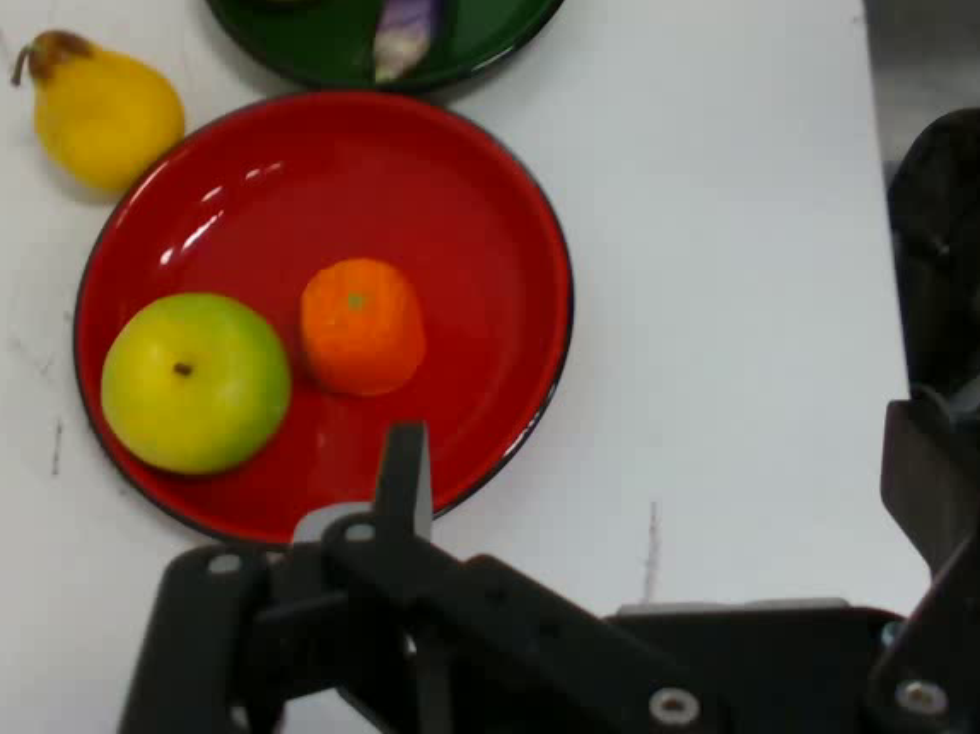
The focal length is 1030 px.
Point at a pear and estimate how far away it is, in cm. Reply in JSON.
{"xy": [101, 110], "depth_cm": 51.9}
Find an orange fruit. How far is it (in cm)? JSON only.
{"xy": [361, 328], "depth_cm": 47.6}
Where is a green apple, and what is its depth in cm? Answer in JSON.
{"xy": [197, 384], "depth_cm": 45.8}
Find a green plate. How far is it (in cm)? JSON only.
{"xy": [519, 2], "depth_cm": 59.3}
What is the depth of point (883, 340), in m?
0.52
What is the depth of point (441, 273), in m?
0.53
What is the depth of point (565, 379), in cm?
51.7
